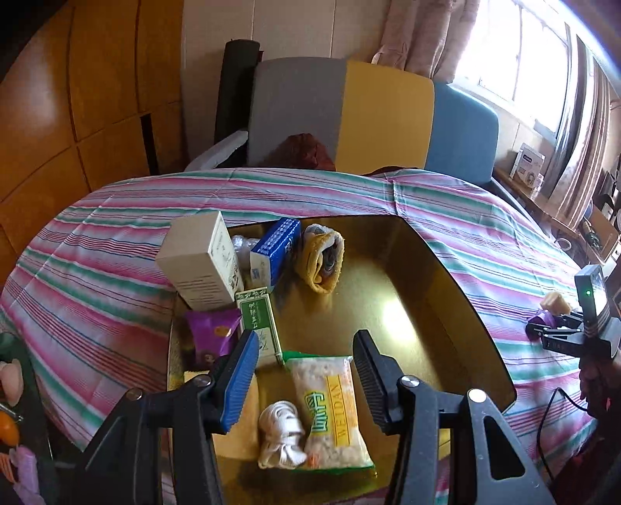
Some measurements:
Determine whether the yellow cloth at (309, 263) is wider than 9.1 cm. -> no
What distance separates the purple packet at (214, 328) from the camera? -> about 18 cm
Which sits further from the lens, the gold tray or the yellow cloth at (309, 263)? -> the gold tray
